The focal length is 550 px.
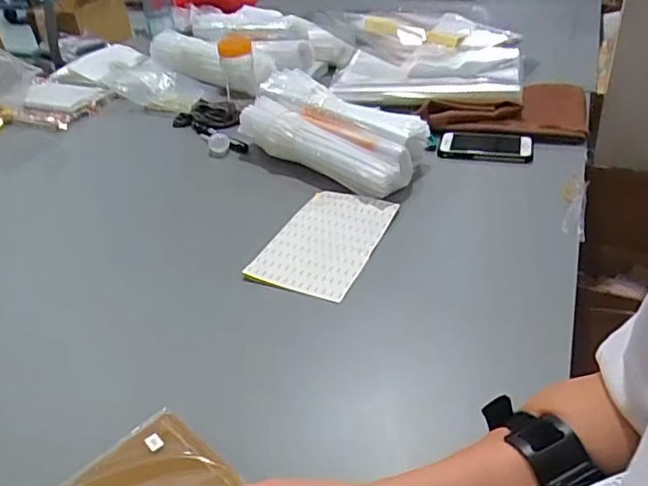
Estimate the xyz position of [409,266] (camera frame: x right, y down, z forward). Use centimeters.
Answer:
(12.3, 3.4, 79.3)

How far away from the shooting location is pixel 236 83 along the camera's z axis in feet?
3.347

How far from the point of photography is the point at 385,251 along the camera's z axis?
0.760 metres

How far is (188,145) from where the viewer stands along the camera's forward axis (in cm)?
90.3

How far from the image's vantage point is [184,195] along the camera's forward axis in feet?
2.876

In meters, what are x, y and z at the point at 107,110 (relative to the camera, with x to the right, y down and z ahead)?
(-0.412, -0.252, 1.047)

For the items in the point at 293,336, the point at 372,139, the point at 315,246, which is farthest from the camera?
the point at 293,336

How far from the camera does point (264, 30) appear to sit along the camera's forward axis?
1084mm

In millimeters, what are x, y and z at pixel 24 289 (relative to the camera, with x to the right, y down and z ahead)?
(-487, 76, 894)

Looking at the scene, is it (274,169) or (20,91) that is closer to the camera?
(274,169)

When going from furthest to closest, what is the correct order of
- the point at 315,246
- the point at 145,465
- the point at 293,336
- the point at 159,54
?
the point at 159,54 → the point at 293,336 → the point at 315,246 → the point at 145,465

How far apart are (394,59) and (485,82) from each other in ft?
0.595

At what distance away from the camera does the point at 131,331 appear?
37.71 inches

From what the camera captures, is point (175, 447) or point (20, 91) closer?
point (175, 447)

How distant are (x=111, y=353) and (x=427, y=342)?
1.791ft

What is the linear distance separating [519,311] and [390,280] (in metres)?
0.238

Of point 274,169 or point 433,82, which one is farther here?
point 433,82

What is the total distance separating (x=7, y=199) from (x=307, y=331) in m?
0.511

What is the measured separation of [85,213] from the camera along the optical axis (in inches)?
35.03

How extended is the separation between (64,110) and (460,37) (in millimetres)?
863

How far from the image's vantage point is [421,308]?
0.851 m

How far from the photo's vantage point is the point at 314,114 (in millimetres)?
840

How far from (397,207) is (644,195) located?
680 mm
